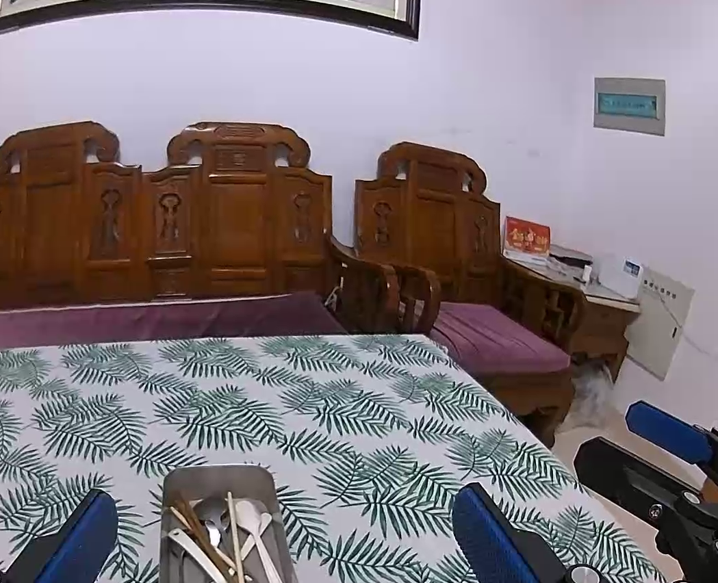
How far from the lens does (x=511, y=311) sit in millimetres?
1761

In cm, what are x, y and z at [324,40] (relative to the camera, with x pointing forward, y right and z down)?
(147.6, -9.0, -101.7)

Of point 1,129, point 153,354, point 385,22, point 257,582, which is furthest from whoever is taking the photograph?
point 385,22

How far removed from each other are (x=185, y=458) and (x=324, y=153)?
1.344m

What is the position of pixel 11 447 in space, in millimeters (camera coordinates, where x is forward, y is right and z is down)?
(414, -489, 202)

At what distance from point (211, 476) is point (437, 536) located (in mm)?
278

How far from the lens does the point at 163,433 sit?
0.529 metres

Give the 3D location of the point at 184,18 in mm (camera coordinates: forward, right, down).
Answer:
(1261, -582, -1079)

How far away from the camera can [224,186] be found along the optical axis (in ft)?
4.754

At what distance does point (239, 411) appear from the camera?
61.7 centimetres

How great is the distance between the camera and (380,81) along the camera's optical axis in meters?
1.595

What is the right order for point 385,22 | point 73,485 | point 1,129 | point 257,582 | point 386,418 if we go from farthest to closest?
point 385,22, point 1,129, point 386,418, point 73,485, point 257,582

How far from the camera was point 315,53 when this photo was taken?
4.851ft

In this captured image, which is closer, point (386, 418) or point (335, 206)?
point (386, 418)

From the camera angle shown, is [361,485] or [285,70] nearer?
[361,485]

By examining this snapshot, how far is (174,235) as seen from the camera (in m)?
1.390

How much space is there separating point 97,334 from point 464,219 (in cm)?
149.6

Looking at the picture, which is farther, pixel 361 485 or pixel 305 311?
pixel 305 311

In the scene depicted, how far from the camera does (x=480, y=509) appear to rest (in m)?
0.097

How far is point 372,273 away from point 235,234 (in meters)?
0.579

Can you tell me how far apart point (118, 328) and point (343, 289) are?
2.404 feet

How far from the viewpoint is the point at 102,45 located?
3.841ft

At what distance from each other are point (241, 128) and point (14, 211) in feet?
2.970
